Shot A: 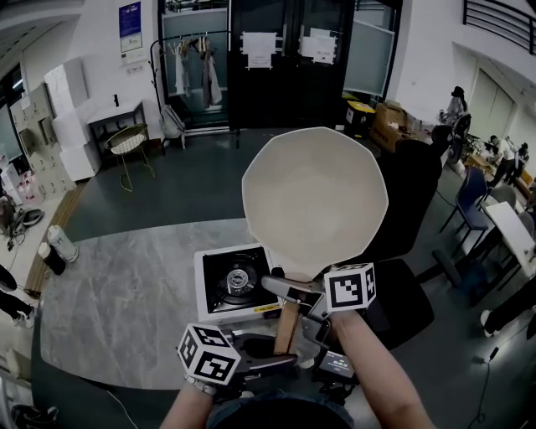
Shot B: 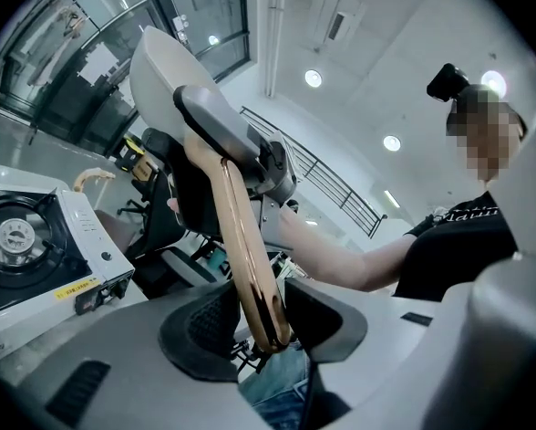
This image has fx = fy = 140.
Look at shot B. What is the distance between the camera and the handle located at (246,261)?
0.11 metres

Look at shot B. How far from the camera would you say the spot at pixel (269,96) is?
3.96 metres

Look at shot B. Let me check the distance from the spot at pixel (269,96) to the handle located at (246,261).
5.72 metres

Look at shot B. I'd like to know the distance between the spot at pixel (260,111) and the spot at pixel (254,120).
0.48 metres

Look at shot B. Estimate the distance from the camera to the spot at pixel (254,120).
3.80 metres

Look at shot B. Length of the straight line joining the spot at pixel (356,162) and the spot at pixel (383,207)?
1.89 metres

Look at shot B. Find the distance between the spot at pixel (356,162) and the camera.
4.17 metres

